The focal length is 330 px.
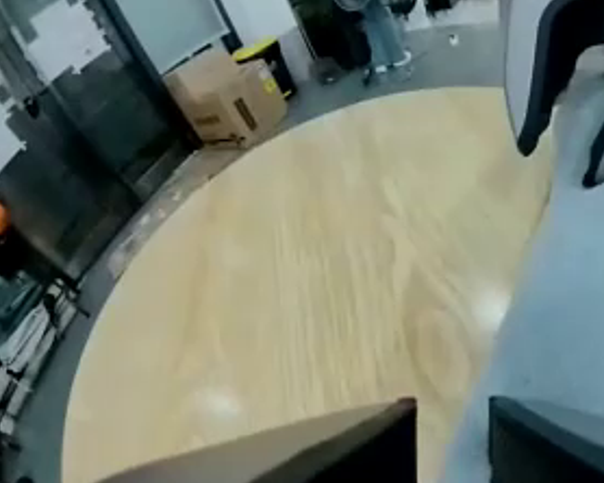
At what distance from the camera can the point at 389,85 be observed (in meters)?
2.249

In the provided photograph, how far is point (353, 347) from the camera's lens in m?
0.200

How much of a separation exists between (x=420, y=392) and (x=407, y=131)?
0.851ft

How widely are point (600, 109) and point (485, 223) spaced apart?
107 millimetres

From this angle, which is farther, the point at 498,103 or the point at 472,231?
the point at 498,103

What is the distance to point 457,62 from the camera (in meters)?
2.088

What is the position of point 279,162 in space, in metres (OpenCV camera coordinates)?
(-0.030, -0.095, 0.410)

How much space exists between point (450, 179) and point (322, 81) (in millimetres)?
2985

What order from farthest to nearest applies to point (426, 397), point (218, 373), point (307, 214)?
point (307, 214) > point (218, 373) > point (426, 397)

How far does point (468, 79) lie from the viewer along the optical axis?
1.831m

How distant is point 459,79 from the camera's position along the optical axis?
187.9cm

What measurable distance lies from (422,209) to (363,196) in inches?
2.44

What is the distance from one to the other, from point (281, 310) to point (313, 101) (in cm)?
266.8

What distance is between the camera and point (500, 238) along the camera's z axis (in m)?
0.184

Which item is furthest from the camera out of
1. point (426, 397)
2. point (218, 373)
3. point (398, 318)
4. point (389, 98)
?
point (389, 98)

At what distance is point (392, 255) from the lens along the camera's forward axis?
227mm

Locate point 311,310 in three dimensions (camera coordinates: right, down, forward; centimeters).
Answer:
(0.6, 4.8, 23.7)

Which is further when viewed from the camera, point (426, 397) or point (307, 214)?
point (307, 214)

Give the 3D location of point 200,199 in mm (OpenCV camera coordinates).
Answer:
(-132, -54, 453)

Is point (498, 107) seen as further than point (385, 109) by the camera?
No

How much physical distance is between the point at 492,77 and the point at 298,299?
2.202 meters

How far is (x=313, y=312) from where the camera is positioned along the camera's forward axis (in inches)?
9.24

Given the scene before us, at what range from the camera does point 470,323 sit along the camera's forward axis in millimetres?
163
